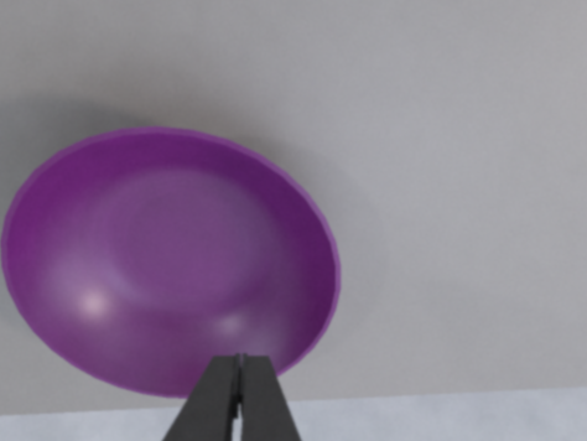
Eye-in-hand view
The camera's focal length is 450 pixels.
Q: Distance from the bowl located at (169, 258) to pixel (585, 87)?
A: About 26.0 centimeters.
Q: Tell me how far into the scene the bowl located at (169, 258) sits, measured from the camera.
A: About 28.4 centimeters.
Q: Could you estimate how far pixel (585, 87) is from the camera?
A: About 25.2 centimeters.
Q: Distance of pixel (264, 302) from the lens?
A: About 29.4 centimeters.
